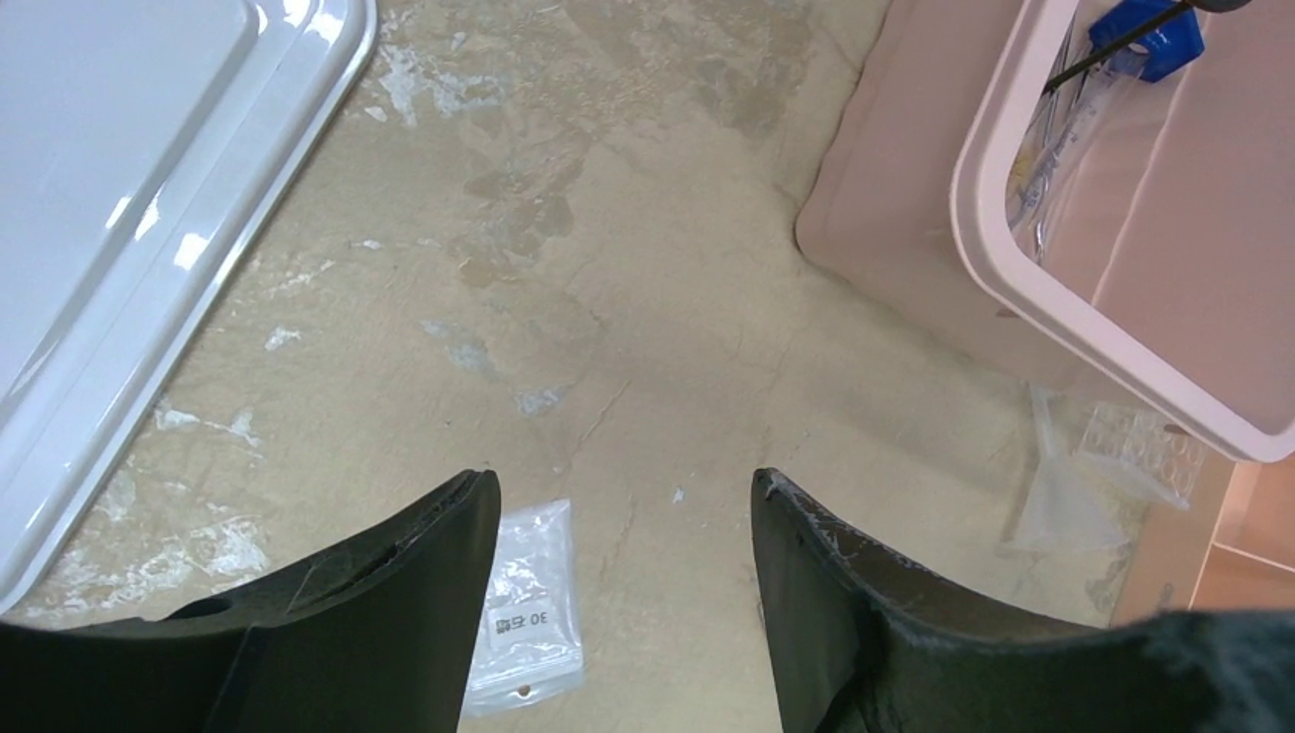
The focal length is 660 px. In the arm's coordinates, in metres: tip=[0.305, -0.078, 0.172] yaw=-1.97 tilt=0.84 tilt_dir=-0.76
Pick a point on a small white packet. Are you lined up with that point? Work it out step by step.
Small white packet: at (527, 619)
Where the gripper would land if lowered straight down: (506, 406)
Error right in the image ≈ 0.009 m
Error up in the image ≈ -0.101 m
Image right, in the arm's axes = (cos(yaw), sin(yaw)) = (cos(-1.97), sin(-1.97)) = (-0.389, -0.921)
Image up, in the arm's axes = (-sin(yaw), cos(yaw)) = (0.921, -0.389)
Move = error right * image right + error up * image up = 0.009 * (-0.389, -0.921) + (-0.101) * (0.921, -0.389) = (-0.097, 0.031) m
Target = tip + move = (0.305, -0.078) + (-0.097, 0.031) = (0.208, -0.047) m
Distance to move = sqrt((-0.097)^2 + 0.031^2) = 0.102 m
Lined up (within 0.02 m)? 0.102 >= 0.02, so no
